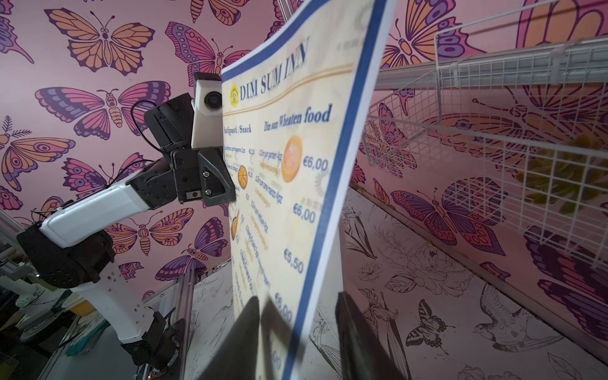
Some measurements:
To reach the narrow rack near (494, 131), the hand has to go right.
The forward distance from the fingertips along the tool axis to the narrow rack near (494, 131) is 0.274 m.
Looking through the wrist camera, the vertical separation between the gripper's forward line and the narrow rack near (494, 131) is 0.010 m up.
